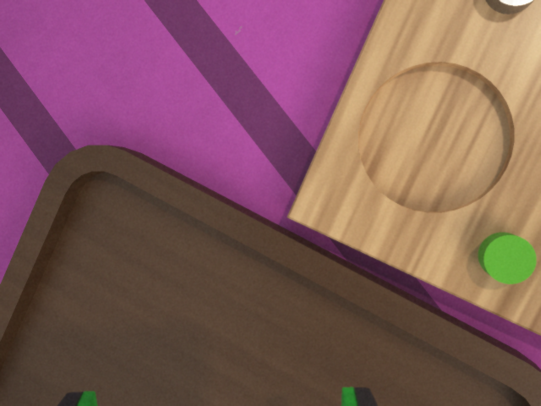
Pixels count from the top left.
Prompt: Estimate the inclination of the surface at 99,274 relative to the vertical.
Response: approximately 90°

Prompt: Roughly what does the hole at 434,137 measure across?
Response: approximately 1.4 inches

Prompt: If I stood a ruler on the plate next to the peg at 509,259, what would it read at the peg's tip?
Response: approximately 0.3 inches

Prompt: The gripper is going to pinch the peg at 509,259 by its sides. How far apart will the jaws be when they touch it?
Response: approximately 0.4 inches

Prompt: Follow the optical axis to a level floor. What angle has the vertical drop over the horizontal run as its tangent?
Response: approximately 79°

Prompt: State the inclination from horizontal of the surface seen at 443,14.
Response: approximately 0°

